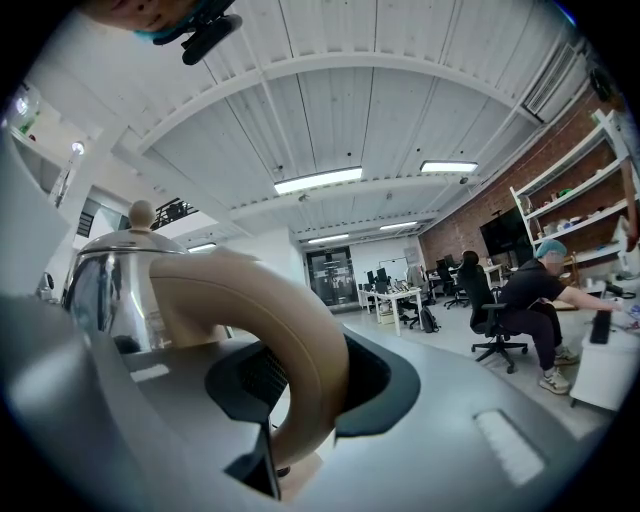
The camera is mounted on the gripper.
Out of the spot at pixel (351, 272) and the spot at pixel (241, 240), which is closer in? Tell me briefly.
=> Should be the spot at pixel (241, 240).
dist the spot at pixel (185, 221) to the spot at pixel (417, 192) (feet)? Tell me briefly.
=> ~18.4 ft
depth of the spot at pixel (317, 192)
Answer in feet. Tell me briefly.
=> Roughly 8.8 ft from the viewpoint.
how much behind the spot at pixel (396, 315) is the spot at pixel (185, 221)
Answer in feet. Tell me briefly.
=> Looks like 1.8 ft.
